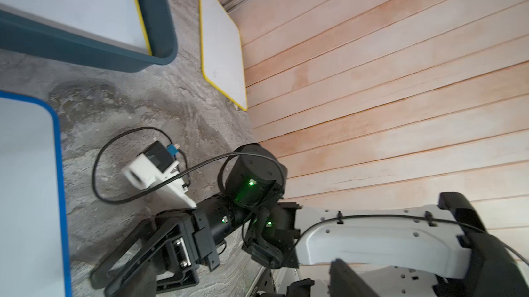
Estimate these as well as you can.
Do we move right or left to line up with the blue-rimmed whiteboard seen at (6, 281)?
left

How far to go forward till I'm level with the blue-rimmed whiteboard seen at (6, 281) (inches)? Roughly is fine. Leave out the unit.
2

